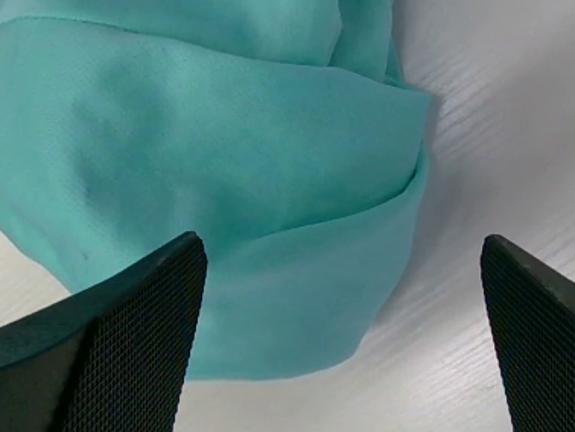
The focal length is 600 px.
[request] What's the camera's distance to the surface at <274, 335>? Tell me briefly.
[reply] Roughly 8.2 in.
[request] Checking: how far is the surface at <166, 344> from my camera right now? Tell me briefly.
[reply] I'd say 4.9 in.
[request] What distance is the surface at <266, 254> from the camera at? Tell me briefly.
[reply] I'd say 7.4 in.
[request] Tell me the distance from the viewpoint to the surface at <446, 28>. Tell me briefly.
[reply] The camera is 9.5 in from the surface at <446, 28>.
[request] The surface at <387, 239> is how far from the camera? Tell me briefly.
[reply] Looks like 8.3 in.
[request] I'd like the distance from the camera to the surface at <371, 175>. Tell me briefly.
[reply] It's roughly 8.1 in from the lens.
[request] Depth to the surface at <323, 289>, please. Tell me briefly.
[reply] Approximately 8.2 in.
